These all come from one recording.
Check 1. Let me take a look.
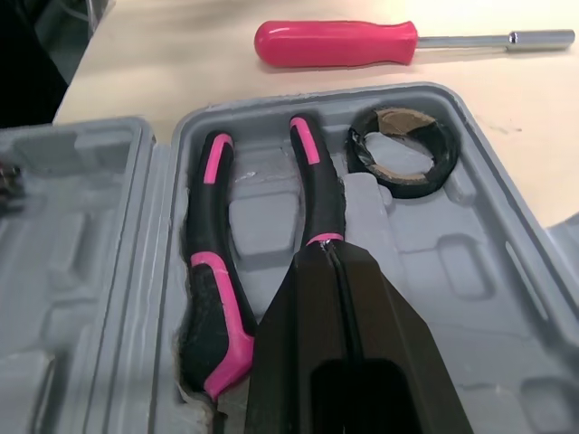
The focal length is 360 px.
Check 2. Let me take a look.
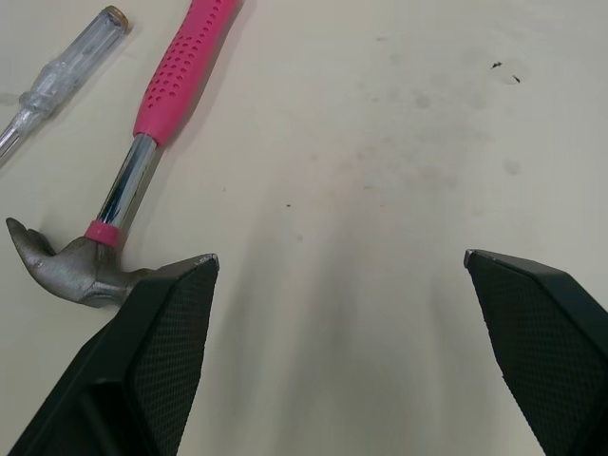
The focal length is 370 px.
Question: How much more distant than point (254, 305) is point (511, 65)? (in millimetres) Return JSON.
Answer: {"answer_mm": 34}

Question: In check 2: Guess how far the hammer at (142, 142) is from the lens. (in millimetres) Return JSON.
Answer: {"answer_mm": 164}

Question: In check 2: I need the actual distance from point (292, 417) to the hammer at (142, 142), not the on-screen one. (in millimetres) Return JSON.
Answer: {"answer_mm": 128}

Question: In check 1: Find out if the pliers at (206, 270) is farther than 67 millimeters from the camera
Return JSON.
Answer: {"answer": true}

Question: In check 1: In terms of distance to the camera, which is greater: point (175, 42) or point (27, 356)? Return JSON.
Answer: {"answer": "point (175, 42)"}

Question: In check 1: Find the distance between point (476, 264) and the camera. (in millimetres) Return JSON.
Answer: {"answer_mm": 118}

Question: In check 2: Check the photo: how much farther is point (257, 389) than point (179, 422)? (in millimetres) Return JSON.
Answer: {"answer_mm": 60}

